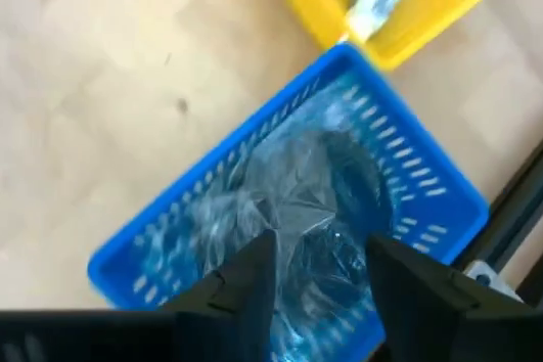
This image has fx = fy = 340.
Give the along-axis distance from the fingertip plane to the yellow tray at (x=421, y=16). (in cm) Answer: 16.0 cm
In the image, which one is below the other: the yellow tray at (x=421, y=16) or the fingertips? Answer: the fingertips
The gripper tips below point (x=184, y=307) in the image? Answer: no
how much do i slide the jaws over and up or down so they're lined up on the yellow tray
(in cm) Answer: right by 8.1 cm, then up by 8.5 cm
